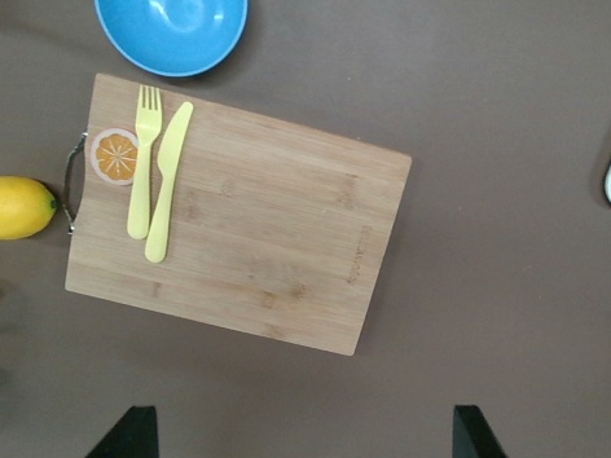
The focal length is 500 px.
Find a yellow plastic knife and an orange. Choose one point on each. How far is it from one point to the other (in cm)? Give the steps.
Yellow plastic knife: pixel (176, 130), depth: about 50.7 cm
Orange: pixel (114, 149), depth: about 50.9 cm
Gap across the image: about 6.7 cm
Depth gap = 50.9 - 50.7 = 0.2 cm
Distance = sqrt(gap across the image^2 + depth gap^2) = sqrt(6.7^2 + 0.2^2) = 6.7 cm
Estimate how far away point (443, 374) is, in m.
0.60
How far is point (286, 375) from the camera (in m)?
0.59
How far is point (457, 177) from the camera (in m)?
0.55
